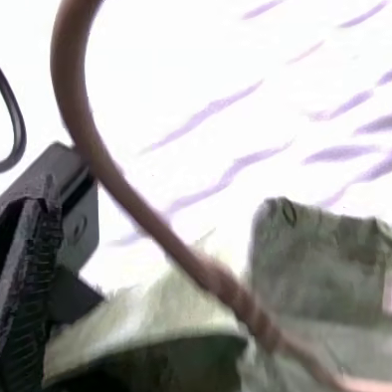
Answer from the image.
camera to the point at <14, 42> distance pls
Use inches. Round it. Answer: Depth: 25 inches.
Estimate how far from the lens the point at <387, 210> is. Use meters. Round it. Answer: Roughly 0.50 meters from the viewpoint.
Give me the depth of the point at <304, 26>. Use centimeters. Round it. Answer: 56 centimeters, roughly.
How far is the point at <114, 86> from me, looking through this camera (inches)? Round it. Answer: Maybe 23 inches.
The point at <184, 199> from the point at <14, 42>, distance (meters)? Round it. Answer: Estimated: 0.25 meters.
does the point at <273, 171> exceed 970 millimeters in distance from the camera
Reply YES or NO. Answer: NO
